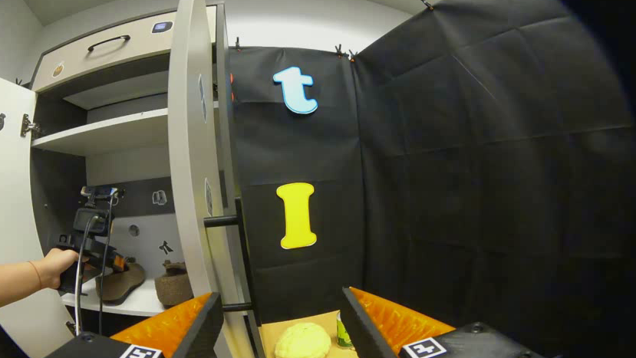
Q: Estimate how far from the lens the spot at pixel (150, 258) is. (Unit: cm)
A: It's 59 centimetres away.
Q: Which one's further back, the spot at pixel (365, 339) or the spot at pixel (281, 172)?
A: The farther one is the spot at pixel (281, 172).
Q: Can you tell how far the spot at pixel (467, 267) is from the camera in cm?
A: Maybe 66 centimetres.
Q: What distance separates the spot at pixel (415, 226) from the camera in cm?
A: Roughly 89 centimetres from the viewpoint.
